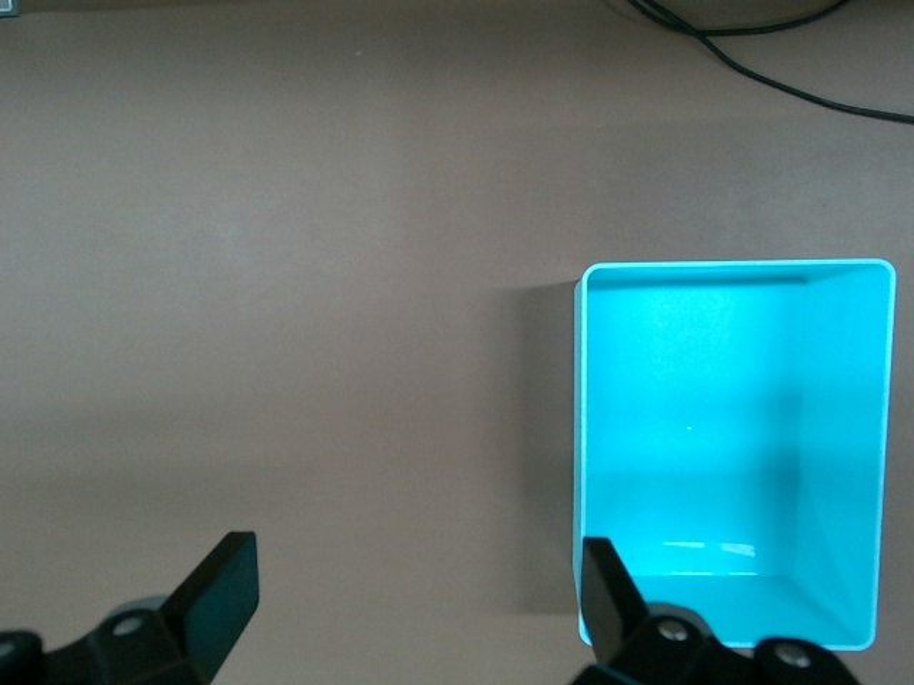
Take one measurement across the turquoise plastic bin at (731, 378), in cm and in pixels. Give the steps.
Real size ≈ 24.7 cm
Opposite edges: (575, 451), (884, 454)
Size in pixels = √((884 - 575)² + (454 - 451)²) = 309 px
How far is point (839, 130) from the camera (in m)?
0.51
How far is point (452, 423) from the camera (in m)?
0.55
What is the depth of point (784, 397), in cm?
53.4
